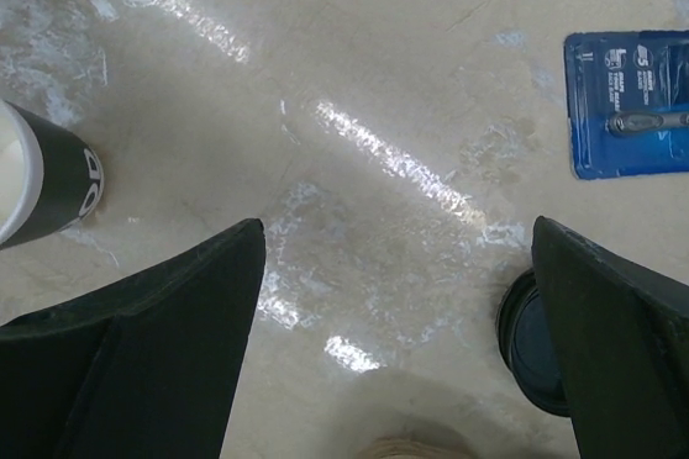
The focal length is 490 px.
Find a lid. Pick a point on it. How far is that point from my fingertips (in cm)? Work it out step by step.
Where the fingertips would meet: at (397, 228), depth ≈ 14.9 cm
Lid: at (526, 342), depth ≈ 30.3 cm
Forward = object depth - fingertip depth = 30.3 - 14.9 = 15.4 cm
Right of the fingertips ≈ 7.9 cm
Down from the fingertips ≈ 9.0 cm
Distance = √(forward² + right² + down²) = √(15.4² + 7.9² + 9.0²) = 19.5 cm
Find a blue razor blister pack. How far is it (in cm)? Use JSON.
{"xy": [671, 120], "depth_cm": 34.6}
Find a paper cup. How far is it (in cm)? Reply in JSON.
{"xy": [41, 181], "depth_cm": 20.4}
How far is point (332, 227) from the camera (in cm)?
32.5
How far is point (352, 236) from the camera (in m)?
0.33
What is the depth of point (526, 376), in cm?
30.3
